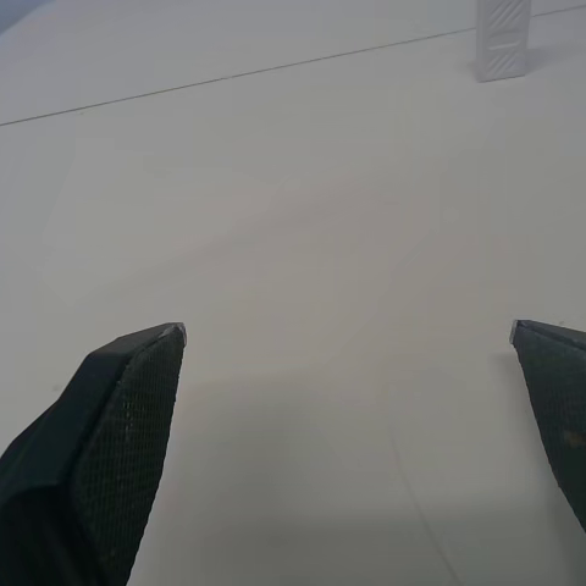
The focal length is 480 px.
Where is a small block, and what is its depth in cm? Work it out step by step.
Location: (502, 37)
Edges: (477, 40), (528, 41)
Size in the image = sqrt((528 - 477)^2 + (41 - 40)^2) = 51 px
Real size ≈ 2.3 cm
Distance = focal length * real size / size in the image = 480 * 2.3 / 51 = 21.6 cm
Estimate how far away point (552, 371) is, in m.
0.09
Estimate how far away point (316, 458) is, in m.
0.11
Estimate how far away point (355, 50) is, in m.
0.27
